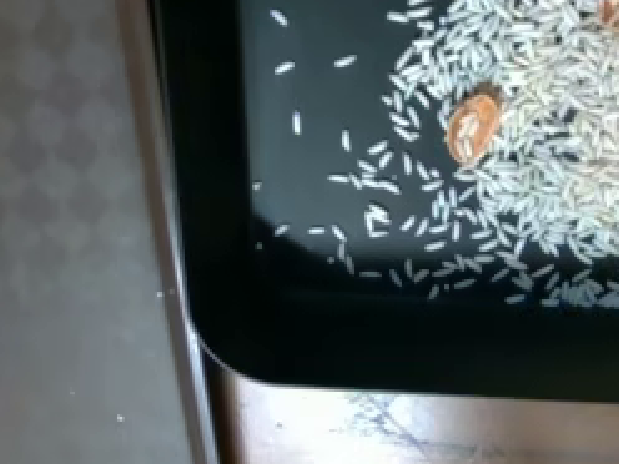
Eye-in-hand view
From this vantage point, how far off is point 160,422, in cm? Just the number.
29.1
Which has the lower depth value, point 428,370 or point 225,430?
point 428,370
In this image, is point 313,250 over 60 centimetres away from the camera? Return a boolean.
False
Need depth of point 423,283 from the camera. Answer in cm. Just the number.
25.4
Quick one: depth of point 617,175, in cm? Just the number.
22.9
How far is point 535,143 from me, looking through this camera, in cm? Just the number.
23.1
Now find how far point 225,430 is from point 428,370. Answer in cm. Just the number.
9.2
